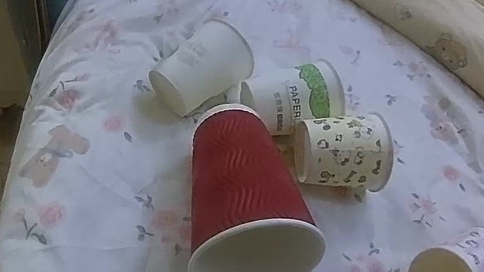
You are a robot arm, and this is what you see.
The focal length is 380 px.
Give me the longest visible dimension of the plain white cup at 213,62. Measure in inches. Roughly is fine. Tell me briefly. About 4 in.
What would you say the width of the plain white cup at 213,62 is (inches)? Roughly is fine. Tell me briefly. Close to 2 in.
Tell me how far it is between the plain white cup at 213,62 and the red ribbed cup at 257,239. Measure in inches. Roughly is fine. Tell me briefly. Roughly 7 in in a straight line.
